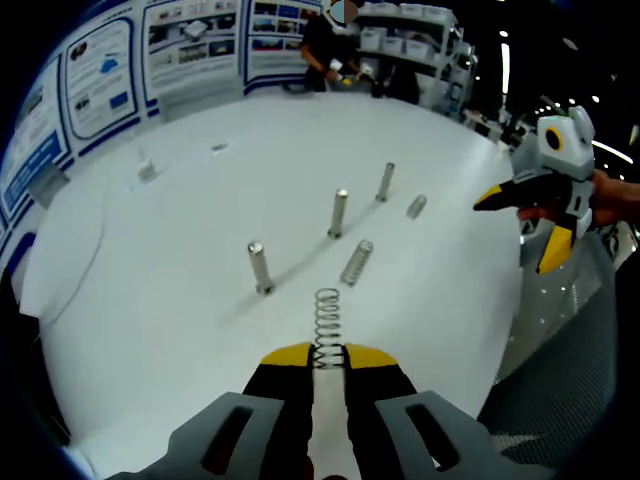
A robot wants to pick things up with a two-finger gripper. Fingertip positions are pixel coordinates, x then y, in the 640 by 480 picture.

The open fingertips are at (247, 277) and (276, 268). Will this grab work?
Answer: Yes

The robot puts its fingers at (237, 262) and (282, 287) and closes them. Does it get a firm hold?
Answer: Yes

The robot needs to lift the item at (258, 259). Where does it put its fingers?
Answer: [[242, 284], [277, 259]]

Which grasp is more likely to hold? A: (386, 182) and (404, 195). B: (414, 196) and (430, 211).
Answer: B

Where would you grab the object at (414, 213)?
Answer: [[405, 201], [427, 214]]

